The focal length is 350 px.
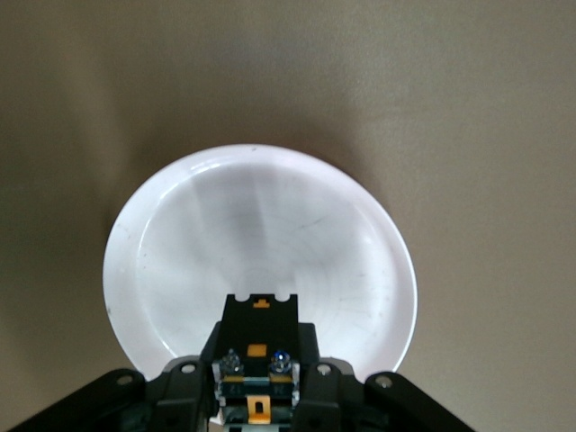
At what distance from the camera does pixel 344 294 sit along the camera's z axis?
21.5 cm

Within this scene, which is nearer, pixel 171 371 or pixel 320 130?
pixel 171 371

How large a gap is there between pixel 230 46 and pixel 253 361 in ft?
0.513

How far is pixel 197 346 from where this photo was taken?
0.234m

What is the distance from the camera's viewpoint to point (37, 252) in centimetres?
22.8

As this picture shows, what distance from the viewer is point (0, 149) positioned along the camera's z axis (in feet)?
0.694

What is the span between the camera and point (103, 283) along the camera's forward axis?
0.682 feet

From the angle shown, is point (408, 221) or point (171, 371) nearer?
point (171, 371)

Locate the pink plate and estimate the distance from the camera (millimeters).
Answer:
[262,226], 207 millimeters

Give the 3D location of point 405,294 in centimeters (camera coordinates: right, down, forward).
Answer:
(6.6, 4.4, 20.0)

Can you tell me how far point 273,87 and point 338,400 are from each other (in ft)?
0.503

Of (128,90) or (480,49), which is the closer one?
(480,49)

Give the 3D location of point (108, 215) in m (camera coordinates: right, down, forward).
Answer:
(-0.114, -0.001, 0.217)

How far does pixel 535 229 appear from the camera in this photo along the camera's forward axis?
7.70 inches

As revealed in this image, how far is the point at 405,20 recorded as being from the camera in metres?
0.174

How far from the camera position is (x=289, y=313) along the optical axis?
14.2 cm

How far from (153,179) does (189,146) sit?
0.028 metres

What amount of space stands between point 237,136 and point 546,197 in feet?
0.575
